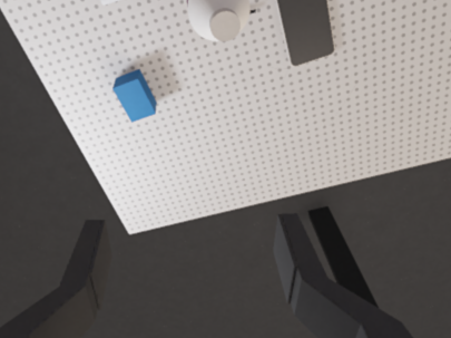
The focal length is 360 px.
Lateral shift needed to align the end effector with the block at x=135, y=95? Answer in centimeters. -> 7.8 cm left
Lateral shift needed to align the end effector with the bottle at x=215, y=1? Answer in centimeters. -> 3.1 cm right
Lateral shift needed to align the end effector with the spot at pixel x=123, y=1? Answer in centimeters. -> 8.9 cm left
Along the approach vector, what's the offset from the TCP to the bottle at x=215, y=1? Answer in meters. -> Approximately 0.279 m
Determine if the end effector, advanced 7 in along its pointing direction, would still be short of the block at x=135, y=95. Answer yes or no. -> Yes
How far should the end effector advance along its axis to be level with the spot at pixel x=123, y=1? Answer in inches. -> Approximately 17.2 in
